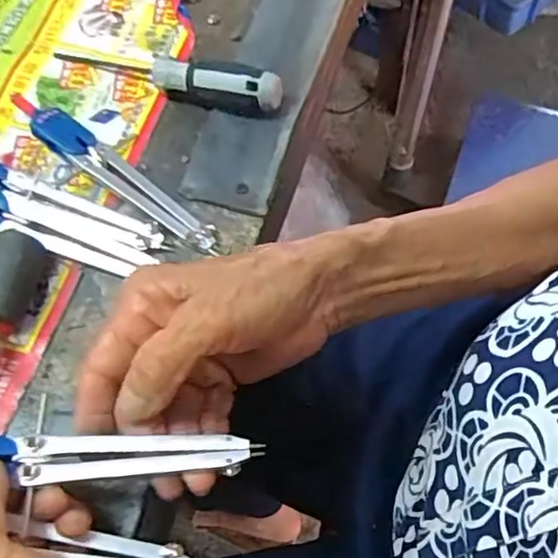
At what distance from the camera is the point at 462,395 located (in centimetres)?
28.2

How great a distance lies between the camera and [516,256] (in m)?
0.315

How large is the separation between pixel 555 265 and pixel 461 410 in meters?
0.107

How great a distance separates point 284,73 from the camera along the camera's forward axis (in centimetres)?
42.5

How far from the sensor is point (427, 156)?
4.186 ft

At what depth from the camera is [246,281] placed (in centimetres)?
24.9

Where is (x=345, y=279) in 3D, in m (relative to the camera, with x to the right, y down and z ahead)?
(0.029, 0.002, 0.271)

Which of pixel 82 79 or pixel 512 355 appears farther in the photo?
pixel 82 79

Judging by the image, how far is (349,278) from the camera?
273mm

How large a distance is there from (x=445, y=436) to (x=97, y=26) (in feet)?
1.149

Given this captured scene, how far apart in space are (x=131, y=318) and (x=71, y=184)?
154 mm

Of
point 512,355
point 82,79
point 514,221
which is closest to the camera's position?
point 512,355

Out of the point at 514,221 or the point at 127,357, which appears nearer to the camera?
the point at 127,357

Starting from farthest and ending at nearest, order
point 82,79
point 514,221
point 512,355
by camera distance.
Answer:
1. point 82,79
2. point 514,221
3. point 512,355

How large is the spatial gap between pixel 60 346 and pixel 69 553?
11.7 cm

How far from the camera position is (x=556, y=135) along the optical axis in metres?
1.162

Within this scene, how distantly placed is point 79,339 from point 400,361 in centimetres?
22.5

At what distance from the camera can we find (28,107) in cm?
40.3

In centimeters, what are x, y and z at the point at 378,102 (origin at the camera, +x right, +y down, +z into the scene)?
(20.2, -33.4, 128.7)

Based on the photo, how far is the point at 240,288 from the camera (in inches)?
9.74

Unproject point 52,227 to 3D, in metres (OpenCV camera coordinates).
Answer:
(-0.121, -0.024, 0.361)
